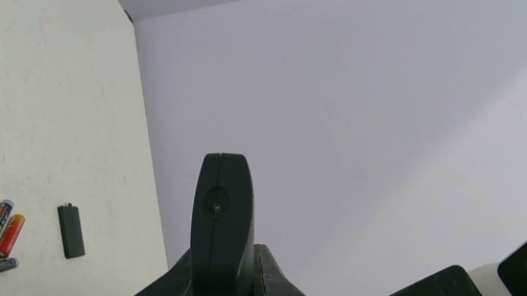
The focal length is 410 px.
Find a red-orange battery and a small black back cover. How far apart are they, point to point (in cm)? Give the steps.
Red-orange battery: pixel (8, 239), depth ≈ 32.9 cm
Small black back cover: pixel (68, 213), depth ≈ 44.2 cm
Offset in the image plane ≈ 1.8 cm
Depth offset = 44.2 - 32.9 = 11.3 cm
Straight-line distance = √(offset in the image plane² + depth offset²) = √(1.8² + 11.3²) = 11.4 cm
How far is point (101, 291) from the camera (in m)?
0.504
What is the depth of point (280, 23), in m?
0.910
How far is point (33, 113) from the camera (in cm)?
41.7
